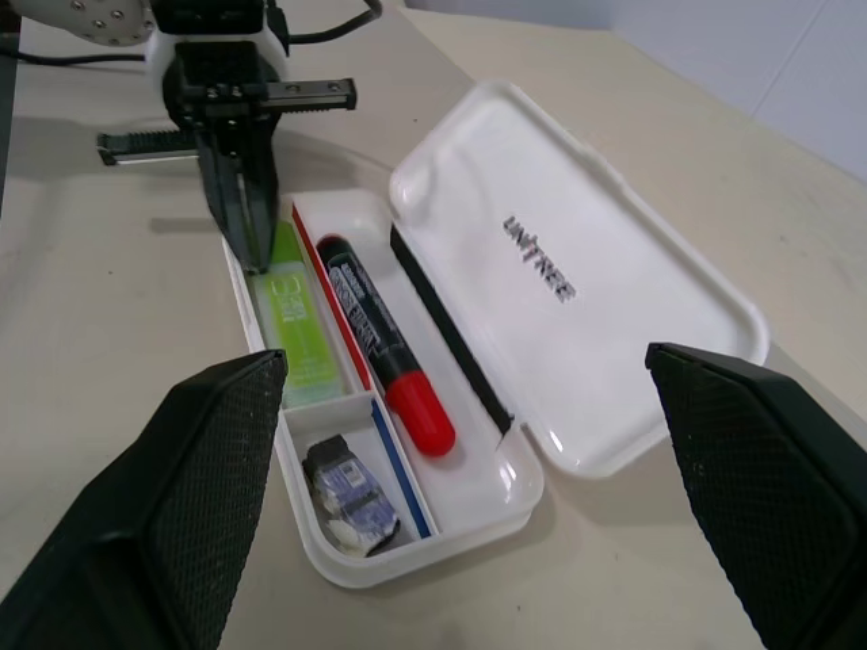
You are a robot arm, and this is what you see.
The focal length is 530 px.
viewer distance to the red marker seen at (x=411, y=396) ... 8.0 in
the red marker seen at (x=411, y=396) est. width ... 0.7 in
the red marker seen at (x=411, y=396) distance from the pale green marker seen at (x=290, y=321) ... 2.6 in
